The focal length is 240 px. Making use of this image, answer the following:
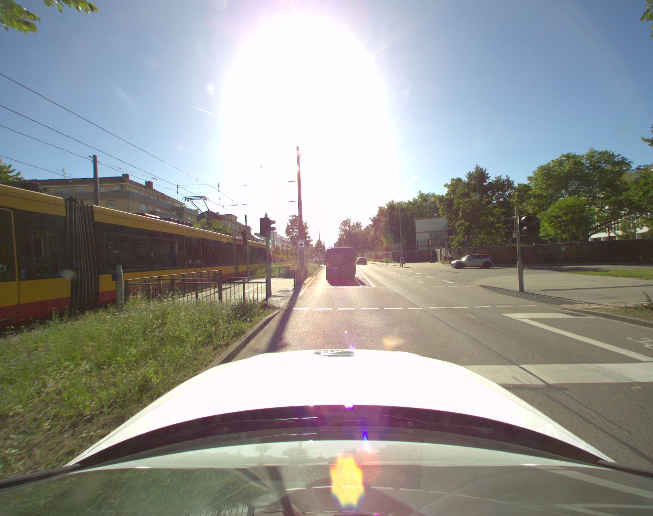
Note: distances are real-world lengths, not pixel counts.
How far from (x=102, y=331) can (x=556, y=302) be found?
38.8ft

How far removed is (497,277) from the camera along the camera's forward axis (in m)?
15.7

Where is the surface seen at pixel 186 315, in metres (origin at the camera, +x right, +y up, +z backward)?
(-2.85, -1.14, -4.82)

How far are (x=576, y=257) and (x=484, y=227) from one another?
30.8ft

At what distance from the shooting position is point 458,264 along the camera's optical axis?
999 inches

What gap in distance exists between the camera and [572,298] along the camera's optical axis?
819cm

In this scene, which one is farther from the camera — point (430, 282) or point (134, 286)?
point (430, 282)

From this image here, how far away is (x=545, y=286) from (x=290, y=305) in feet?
36.9

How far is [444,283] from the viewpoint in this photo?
13.5m

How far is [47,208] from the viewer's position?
6.20 meters

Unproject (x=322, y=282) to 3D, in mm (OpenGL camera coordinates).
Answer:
(-525, -1579, -15013)

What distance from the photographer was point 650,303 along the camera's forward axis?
6141 millimetres

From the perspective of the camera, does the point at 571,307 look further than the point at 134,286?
No

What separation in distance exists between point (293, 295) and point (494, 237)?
116 ft

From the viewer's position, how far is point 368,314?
6.50 m

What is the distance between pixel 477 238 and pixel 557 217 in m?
8.21

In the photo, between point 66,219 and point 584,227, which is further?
point 584,227

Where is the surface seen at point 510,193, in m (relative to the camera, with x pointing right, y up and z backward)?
(35.37, 12.26, -48.12)

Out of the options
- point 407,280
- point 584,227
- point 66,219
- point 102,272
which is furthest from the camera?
point 584,227

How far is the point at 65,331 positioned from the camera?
4.48 m

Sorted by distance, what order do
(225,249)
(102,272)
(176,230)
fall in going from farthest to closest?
(225,249), (176,230), (102,272)

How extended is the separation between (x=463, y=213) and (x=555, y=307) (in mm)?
27164

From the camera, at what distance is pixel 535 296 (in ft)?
28.6
